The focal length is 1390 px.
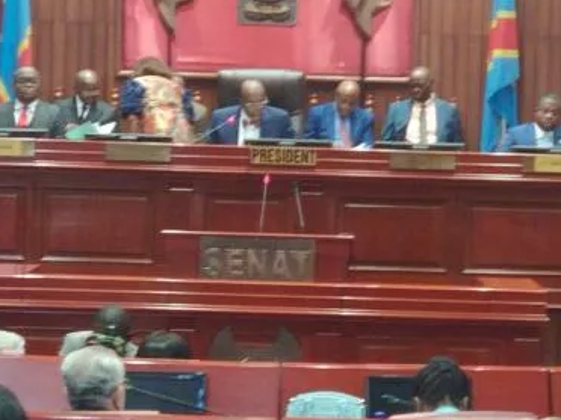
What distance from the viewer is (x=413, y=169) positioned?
25.2 feet

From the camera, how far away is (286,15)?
33.5 ft

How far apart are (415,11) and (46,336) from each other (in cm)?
454

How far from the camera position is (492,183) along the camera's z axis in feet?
25.3

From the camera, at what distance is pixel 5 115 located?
9048mm

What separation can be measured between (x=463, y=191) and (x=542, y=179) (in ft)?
1.46

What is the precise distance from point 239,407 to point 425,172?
337cm

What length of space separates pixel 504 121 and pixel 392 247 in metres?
2.49

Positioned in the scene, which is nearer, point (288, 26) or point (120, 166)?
point (120, 166)

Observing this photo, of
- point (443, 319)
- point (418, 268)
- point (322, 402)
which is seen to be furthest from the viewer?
point (418, 268)

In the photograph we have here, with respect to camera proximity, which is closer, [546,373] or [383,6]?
[546,373]

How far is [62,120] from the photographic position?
8906 mm

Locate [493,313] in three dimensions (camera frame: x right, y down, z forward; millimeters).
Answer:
(1019, 496, 6601)

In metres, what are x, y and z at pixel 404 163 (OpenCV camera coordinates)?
(0.69, -0.26, 7.68)

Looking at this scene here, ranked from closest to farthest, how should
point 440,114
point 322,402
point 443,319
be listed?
1. point 322,402
2. point 443,319
3. point 440,114

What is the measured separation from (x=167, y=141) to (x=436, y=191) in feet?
5.02

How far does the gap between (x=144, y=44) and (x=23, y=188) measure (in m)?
2.70

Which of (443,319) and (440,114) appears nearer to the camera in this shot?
(443,319)

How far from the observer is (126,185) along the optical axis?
7.70 m

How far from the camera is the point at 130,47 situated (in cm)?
1021

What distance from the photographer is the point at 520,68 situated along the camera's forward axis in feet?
33.0

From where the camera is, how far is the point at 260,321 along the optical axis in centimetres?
658

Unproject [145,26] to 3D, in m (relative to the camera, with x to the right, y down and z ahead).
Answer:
(-0.98, -1.34, 10.20)
